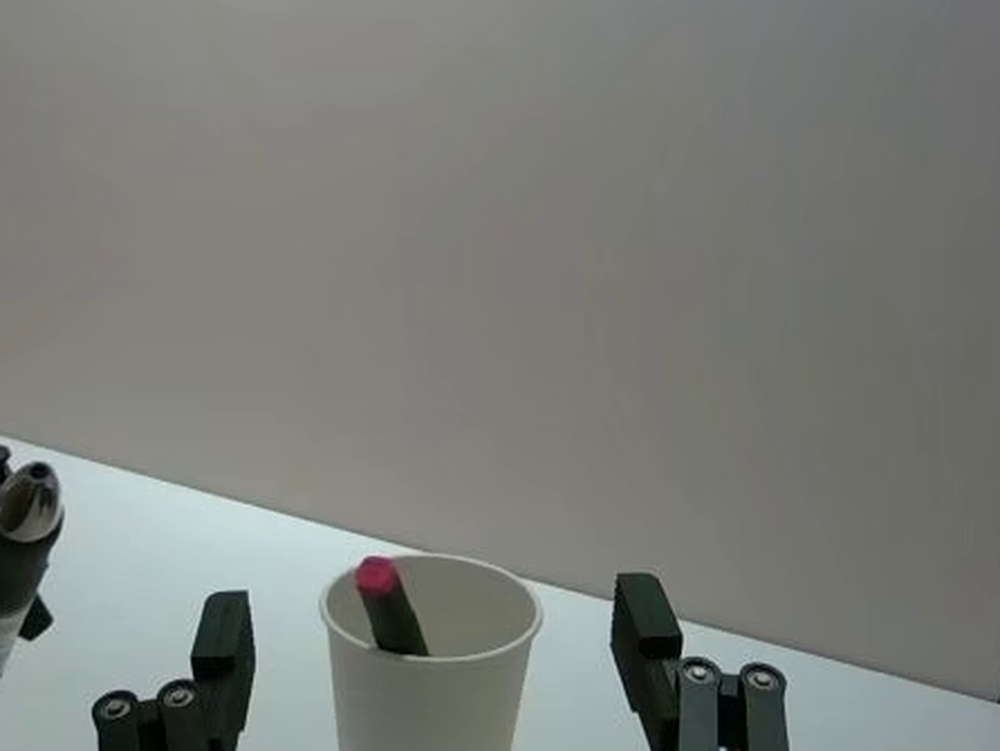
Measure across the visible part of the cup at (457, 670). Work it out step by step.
Physical size ~ 7.3 cm
Opposite edges: (333, 683), (525, 664)
Apparent size = sqrt((525 - 333)**2 + (683 - 664)**2) = 193 px
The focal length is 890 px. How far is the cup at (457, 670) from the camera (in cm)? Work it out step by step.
Distance from the camera = focal length * physical size / apparent size = 890 * 7.3 / 193 = 33.7 cm
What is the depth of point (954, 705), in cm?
48.9
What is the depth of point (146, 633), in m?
0.529
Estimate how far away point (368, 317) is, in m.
0.638
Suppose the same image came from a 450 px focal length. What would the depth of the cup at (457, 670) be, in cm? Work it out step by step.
Distance from the camera = focal length * physical size / apparent size = 450 * 7.3 / 193 = 17.0 cm
